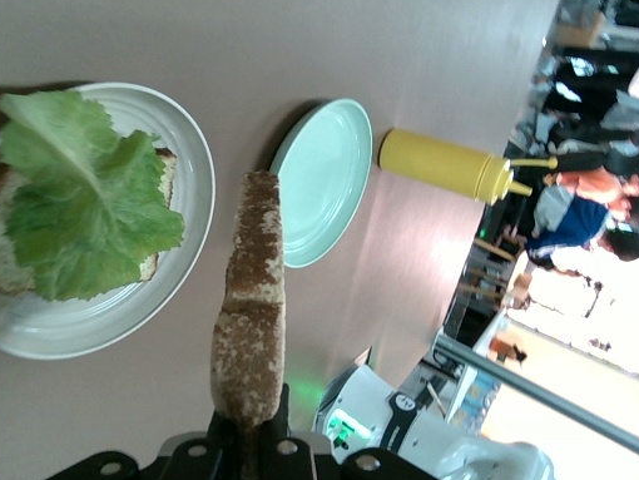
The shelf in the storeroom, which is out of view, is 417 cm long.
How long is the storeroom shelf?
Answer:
The storeroom shelf is 417 cm long.
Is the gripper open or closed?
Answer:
It is closed on something rather than standing open.
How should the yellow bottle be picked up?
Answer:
Grip it gently around its body and keep it upright, so that nothing squeezes out.
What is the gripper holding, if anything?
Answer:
A slice of bread
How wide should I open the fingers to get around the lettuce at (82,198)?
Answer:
9.6 centimeters
